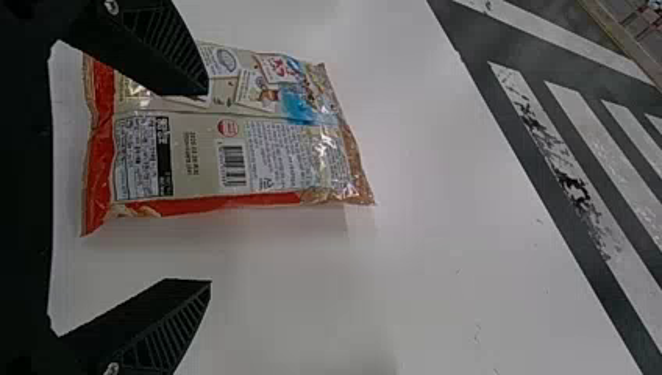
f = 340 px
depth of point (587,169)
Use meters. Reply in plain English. The distance from the camera to point (587,169) is 2.406 meters.
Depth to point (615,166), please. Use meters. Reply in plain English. The estimated depth of point (615,166) from the camera is 2.665 meters.
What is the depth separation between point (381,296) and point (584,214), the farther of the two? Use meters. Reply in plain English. From the viewpoint, point (584,214) is farther than point (381,296) by approximately 1.758 meters.
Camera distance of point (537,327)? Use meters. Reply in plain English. The camera sees point (537,327) at a depth of 0.346 meters.
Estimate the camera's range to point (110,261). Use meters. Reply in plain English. From the viewpoint of this photo, point (110,261) is 0.214 meters away.
